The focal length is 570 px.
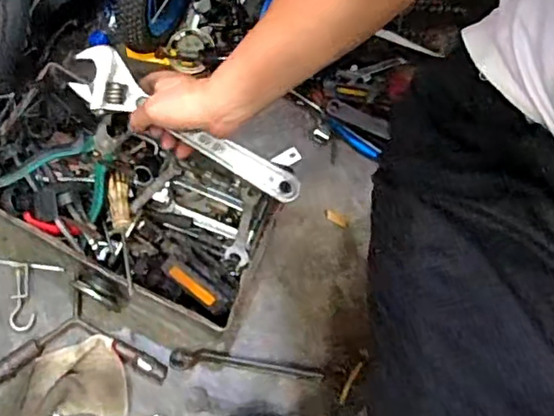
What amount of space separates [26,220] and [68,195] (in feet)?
0.20

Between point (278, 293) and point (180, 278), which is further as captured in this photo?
point (278, 293)

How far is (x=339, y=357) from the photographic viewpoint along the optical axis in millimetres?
771

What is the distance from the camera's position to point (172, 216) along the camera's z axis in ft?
2.47

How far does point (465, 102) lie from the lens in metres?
0.40

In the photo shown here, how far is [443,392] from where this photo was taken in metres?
0.31

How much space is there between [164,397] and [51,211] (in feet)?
0.86

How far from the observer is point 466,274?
0.34m

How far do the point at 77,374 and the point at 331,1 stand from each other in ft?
1.70

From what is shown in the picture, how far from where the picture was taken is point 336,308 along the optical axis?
80.0 cm

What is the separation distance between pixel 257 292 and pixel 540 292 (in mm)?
493

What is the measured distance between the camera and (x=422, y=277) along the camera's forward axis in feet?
1.17

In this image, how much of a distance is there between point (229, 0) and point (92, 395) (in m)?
0.56

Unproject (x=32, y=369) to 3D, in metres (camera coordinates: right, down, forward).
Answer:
(-0.293, 0.190, 0.675)

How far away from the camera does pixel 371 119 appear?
0.86 m

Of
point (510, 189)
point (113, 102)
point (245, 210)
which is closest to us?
point (510, 189)

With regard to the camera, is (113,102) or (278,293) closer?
(113,102)

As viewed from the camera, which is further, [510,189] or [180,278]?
[180,278]

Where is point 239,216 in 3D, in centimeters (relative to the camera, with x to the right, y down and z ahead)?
(-5.5, 0.9, 78.3)

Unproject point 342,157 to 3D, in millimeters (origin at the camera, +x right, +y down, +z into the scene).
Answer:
(91, -79, 873)

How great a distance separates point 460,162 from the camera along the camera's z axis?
1.221ft

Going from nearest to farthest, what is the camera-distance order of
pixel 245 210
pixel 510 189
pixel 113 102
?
pixel 510 189 → pixel 113 102 → pixel 245 210

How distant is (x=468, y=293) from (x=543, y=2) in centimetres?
17.4
